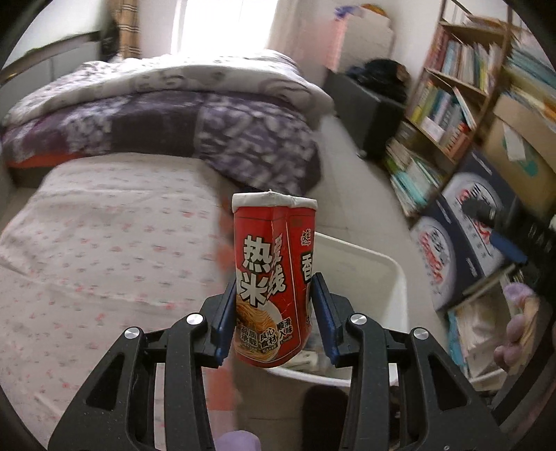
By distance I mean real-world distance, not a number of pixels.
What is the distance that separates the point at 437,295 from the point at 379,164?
85.2 centimetres

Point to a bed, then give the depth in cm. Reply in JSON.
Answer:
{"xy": [104, 243], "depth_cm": 25.7}

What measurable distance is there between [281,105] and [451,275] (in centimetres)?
75.3

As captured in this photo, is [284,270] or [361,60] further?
[361,60]

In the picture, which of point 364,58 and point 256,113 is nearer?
point 256,113

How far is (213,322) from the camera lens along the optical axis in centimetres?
7.7

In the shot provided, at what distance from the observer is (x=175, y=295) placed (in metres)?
0.239

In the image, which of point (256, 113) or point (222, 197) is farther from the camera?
point (222, 197)

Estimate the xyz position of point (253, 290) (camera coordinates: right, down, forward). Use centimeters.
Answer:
(-1.0, 2.6, 8.5)

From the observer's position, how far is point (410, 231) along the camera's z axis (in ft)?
2.635

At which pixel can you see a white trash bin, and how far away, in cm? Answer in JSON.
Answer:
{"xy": [368, 273], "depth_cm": 37.4}

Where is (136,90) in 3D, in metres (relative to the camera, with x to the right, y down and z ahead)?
(-0.450, -0.435, 0.463)

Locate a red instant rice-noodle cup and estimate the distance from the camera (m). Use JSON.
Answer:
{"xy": [273, 277], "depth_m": 0.087}

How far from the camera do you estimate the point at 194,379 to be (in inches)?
1.90

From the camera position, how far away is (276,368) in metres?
0.206

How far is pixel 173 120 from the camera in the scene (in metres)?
0.412

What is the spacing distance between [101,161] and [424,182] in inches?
43.94

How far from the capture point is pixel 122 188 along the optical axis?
328 mm

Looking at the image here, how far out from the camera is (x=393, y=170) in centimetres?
99.1

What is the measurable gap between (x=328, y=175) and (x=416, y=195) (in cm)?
42.2

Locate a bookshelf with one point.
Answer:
[451,97]
